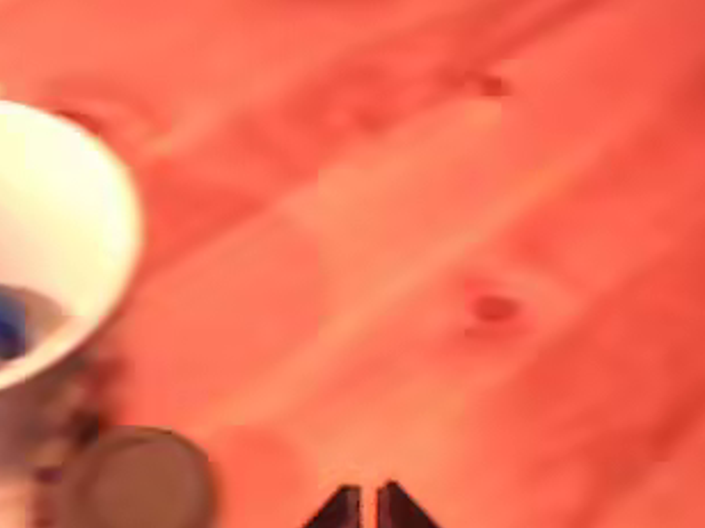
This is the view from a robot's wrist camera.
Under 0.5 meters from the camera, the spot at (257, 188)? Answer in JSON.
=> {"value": true}
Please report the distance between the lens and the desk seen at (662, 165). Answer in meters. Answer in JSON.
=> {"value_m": 0.365}
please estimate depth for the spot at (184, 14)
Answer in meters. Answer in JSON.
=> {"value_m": 0.390}
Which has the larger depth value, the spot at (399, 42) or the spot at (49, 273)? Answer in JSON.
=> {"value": "spot at (399, 42)"}
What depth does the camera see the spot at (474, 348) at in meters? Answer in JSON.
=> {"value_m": 0.307}
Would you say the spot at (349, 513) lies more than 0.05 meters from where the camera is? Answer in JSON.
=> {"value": true}
